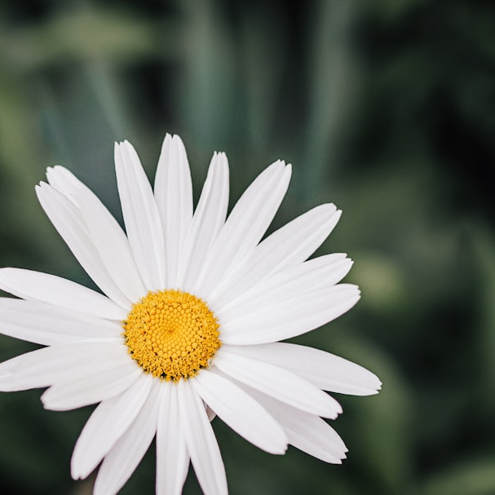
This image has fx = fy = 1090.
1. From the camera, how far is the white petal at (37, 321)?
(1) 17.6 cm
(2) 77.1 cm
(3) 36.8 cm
(1)
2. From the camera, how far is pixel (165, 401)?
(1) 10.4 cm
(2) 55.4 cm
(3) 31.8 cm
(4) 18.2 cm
(4)
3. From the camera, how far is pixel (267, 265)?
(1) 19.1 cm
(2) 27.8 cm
(1)
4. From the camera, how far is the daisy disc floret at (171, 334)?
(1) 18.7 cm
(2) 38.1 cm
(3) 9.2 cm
(1)
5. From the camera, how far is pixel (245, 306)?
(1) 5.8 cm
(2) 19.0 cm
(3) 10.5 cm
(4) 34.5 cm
(2)
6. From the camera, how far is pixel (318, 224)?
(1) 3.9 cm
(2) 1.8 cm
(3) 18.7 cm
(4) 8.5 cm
(3)
